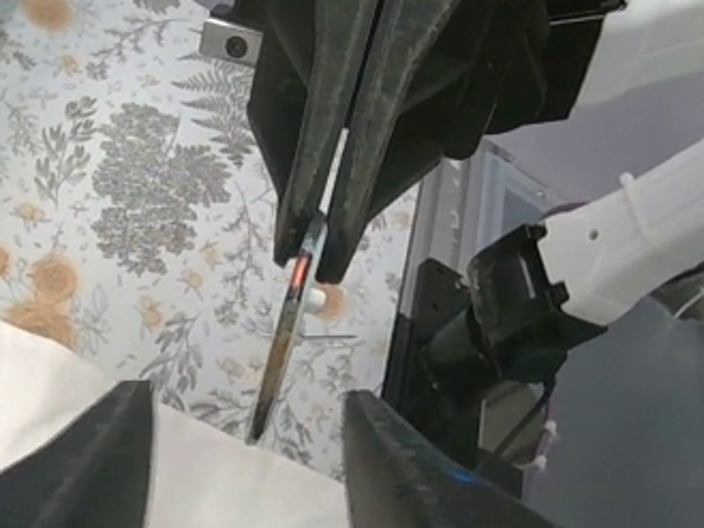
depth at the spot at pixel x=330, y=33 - 0.16 m
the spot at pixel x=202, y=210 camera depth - 0.61 m
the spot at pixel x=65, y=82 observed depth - 0.60 m
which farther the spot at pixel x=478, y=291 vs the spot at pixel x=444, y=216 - the spot at pixel x=444, y=216
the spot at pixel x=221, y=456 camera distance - 0.50 m
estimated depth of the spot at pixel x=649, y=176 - 0.52 m
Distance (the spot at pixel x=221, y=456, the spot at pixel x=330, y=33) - 0.38 m
